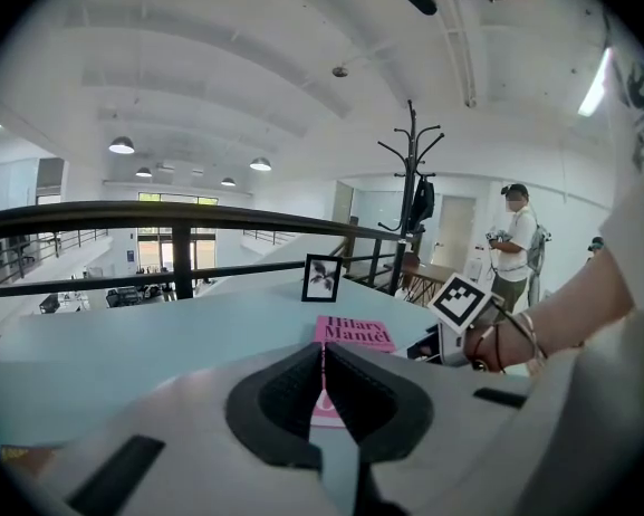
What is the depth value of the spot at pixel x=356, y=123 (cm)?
316.3cm
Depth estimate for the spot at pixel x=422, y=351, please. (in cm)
19.5cm
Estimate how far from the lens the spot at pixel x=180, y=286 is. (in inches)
18.1in
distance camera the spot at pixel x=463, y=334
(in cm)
16.3cm
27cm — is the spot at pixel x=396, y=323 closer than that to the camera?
no
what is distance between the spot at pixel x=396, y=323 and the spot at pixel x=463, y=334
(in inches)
12.1in
